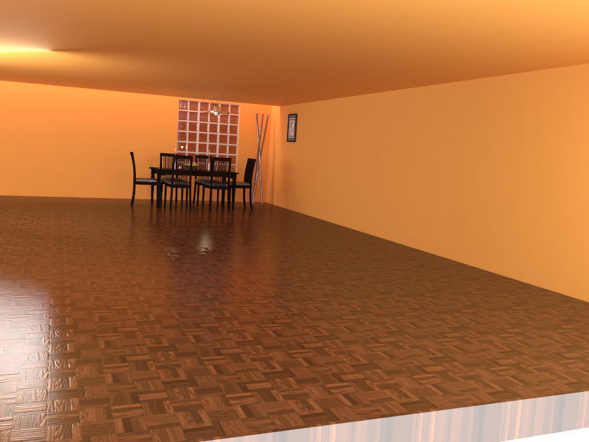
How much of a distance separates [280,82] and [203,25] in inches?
114

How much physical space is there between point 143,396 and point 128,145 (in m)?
8.09

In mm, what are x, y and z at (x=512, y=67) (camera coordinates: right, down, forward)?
(1719, -1212, 4631)

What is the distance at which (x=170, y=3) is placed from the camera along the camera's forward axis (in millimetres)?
3254

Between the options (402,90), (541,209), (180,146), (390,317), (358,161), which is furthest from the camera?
(180,146)

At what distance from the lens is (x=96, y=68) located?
6408 mm

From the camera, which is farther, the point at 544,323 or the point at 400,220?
the point at 400,220

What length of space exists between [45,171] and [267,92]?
3.99m

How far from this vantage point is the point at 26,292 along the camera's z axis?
3599 mm

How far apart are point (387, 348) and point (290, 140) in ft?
23.0

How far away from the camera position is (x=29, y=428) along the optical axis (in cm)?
193

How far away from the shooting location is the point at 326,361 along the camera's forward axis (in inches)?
107

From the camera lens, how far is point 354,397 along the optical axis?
2.33 meters

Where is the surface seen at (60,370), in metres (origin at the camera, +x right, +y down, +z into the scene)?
(-0.95, 0.61, 2.43)

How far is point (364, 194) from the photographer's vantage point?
7.38 m

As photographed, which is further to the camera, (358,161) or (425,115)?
(358,161)

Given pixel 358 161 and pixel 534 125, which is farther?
pixel 358 161

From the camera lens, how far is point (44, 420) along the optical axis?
1.99 meters

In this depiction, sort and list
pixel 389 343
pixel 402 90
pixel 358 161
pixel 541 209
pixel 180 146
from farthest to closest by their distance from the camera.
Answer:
pixel 180 146, pixel 358 161, pixel 402 90, pixel 541 209, pixel 389 343

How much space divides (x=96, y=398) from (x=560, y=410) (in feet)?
6.19

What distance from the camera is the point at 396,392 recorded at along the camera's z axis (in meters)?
2.41

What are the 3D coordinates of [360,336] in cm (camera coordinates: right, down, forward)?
(35, 61, 312)

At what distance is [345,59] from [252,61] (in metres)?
0.88
